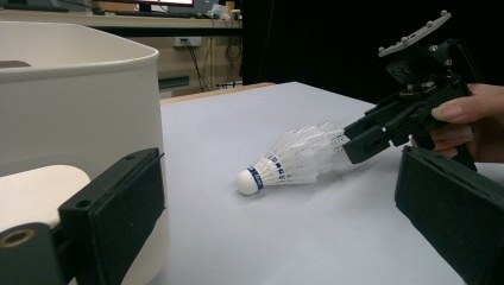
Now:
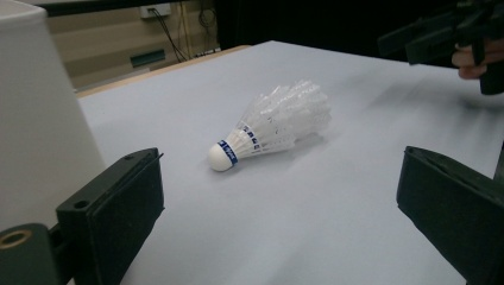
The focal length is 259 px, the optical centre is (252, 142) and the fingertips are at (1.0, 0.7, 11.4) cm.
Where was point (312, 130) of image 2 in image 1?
[332, 168]
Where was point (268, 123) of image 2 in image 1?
[295, 157]
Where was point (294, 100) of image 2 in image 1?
[320, 139]
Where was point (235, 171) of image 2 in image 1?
[260, 197]
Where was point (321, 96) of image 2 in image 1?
[344, 139]
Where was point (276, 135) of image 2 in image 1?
[301, 169]
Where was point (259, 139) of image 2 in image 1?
[285, 170]
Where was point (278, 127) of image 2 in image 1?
[304, 162]
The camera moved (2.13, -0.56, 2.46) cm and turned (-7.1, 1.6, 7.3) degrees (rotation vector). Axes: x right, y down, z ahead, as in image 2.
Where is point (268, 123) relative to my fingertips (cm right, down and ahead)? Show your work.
Match in image 1: (295, 157)
Lens distortion: small
Corrected for the turn = (295, 157) rotated by (7.1, -1.6, -7.3) degrees = (287, 120)
Parallax in x = 287 − 268 = 19 px
Pixels from centre = 287 − 252 = 35 px
Depth = (focal length × move right − pixels from centre × move ahead) ÷ parallax = (259 × 2.13 − 35 × 2.46) ÷ 19 = (551.67 − 86.1) ÷ 19 = 465.57 ÷ 19 = 24.5 cm
Right of the camera = (x − centre x) × depth ÷ focal length = (268 − 252) × 24.5 ÷ 259 = 1.5 cm
Down from the camera = (y − centre y) × depth ÷ focal length = (123 − 142) × 24.5 ÷ 259 = -1.8 cm
From the fingertips = (right, down, depth) − fingertips = (1.5, -1.8, 24.5) − (1.0, 0.7, 11.4) = (0.5, -2.5, 13.1) cm
Would the fingertips close on that exact spot? no
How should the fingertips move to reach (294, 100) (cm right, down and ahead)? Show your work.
Match in image 1: (320, 139)
Lens distortion: small
Corrected for the turn = (320, 139) rotated by (7.1, -1.6, -7.3) degrees = (310, 99)
Parallax in x = 310 − 294 = 16 px
Pixels from centre = 310 − 252 = 58 px
Depth = (focal length × move right − pixels from centre × move ahead) ÷ parallax = (259 × 2.13 − 58 × 2.46) ÷ 16 = (551.67 − 142.68) ÷ 16 = 408.99 ÷ 16 = 25.6 cm
Right of the camera = (x − centre x) × depth ÷ focal length = (294 − 252) × 25.6 ÷ 259 = 4.2 cm
Down from the camera = (y − centre y) × depth ÷ focal length = (100 − 142) × 25.6 ÷ 259 = -4.2 cm
From the fingertips = (right, down, depth) − fingertips = (4.2, -4.2, 25.6) − (1.0, 0.7, 11.4) = (3.2, -4.9, 14.2) cm
Would the fingertips close on that exact spot? no
